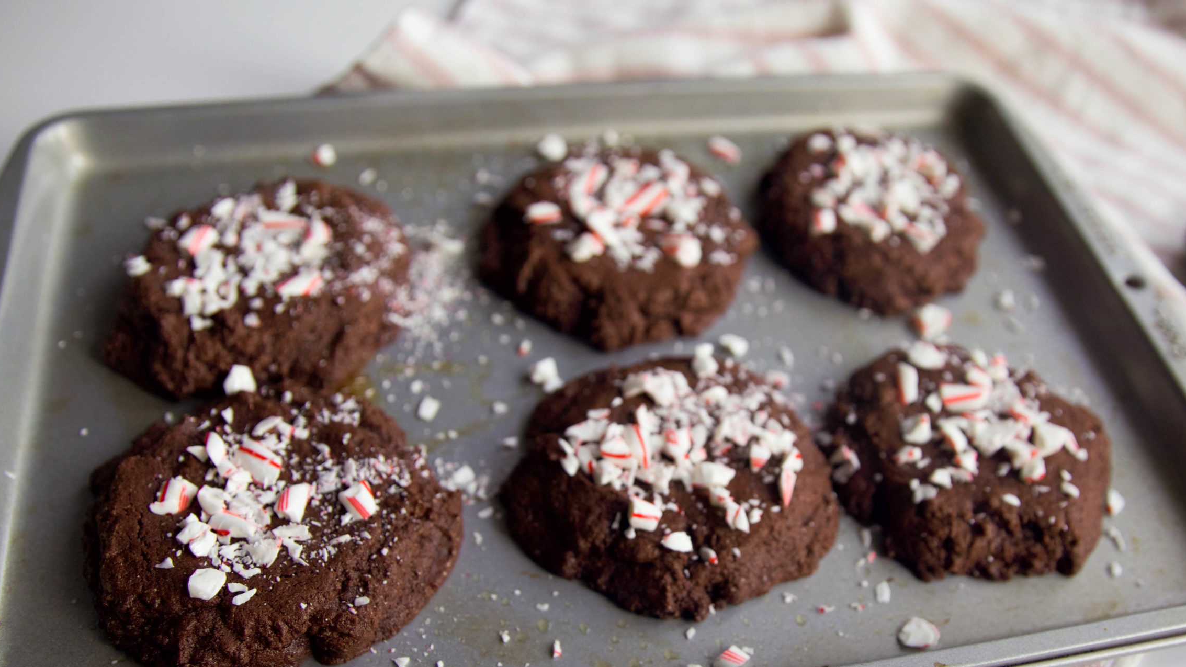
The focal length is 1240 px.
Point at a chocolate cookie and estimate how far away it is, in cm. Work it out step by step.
Position in the image: (263, 540)
Edge pixels: (89, 580), (459, 494)
Size in pixels = √((459 − 89)² + (580 − 494)²) = 380 px
Real size ≈ 8.7 cm
Distance = focal length × real size / size in pixels = 1240 × 8.7 / 380 = 28.4 cm
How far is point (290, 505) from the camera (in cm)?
28.5
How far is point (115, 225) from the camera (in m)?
0.348
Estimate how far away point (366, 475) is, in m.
0.296
